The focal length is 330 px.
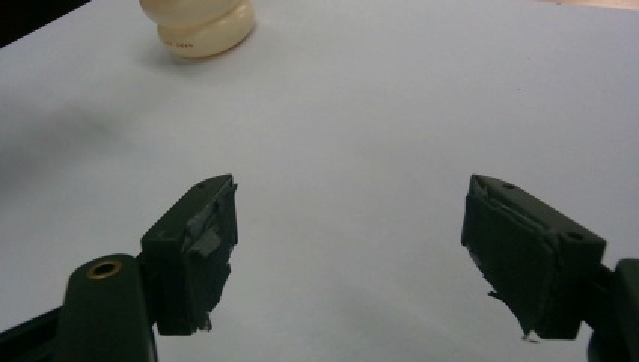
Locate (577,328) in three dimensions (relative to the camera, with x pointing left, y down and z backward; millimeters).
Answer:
(-54, 31, -67)

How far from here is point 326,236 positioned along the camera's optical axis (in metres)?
0.188

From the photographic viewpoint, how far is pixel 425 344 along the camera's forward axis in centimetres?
14.7

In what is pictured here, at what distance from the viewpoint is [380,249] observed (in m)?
0.177

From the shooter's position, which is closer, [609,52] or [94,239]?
[94,239]

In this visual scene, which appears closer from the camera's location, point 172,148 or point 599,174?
point 599,174

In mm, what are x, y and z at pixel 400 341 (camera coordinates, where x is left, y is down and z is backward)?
(-37, 73, -149)

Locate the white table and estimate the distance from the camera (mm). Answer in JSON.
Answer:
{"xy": [362, 113], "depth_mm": 245}

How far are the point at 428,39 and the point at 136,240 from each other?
0.918 ft

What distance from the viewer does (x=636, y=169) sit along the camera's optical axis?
180 mm

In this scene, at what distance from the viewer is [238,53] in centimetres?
32.8

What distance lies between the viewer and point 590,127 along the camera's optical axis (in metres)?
0.202

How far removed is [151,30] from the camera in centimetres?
39.7

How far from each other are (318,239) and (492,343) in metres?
0.096

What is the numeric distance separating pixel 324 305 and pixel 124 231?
0.144m

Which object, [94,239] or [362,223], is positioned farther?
[94,239]

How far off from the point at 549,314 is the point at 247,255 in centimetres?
15.2

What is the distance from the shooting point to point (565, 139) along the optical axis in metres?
0.200
